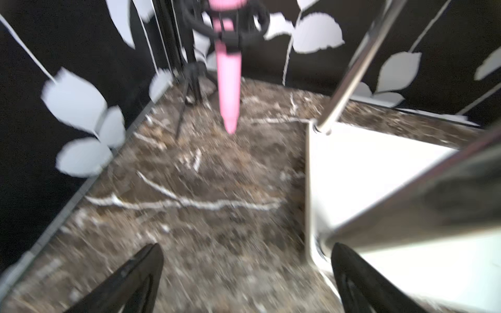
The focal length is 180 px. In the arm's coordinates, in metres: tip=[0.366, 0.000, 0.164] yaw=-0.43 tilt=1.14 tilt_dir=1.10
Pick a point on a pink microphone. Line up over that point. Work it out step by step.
Pink microphone: at (229, 81)
Spot straight below the gripper: (235, 278)
Gap right in the image ~ -0.019 m
Gap up in the image ~ 0.202 m
Image right, in the arm's axes = (cos(yaw), sin(yaw)) = (cos(-0.43), sin(-0.43)) = (0.909, -0.417)
Image up, in the arm's axes = (-sin(yaw), cos(yaw)) = (0.417, 0.909)
Move = gap right * image right + gap up * image up = -0.019 * (0.909, -0.417) + 0.202 * (0.417, 0.909) = (0.067, 0.192) m
New position = tip + move = (0.366, 0.000) + (0.067, 0.192) = (0.433, 0.192) m
Length of the move = sqrt(0.067**2 + 0.192**2) = 0.203 m
Lined up already (within 0.02 m)? 0.203 >= 0.02, so no
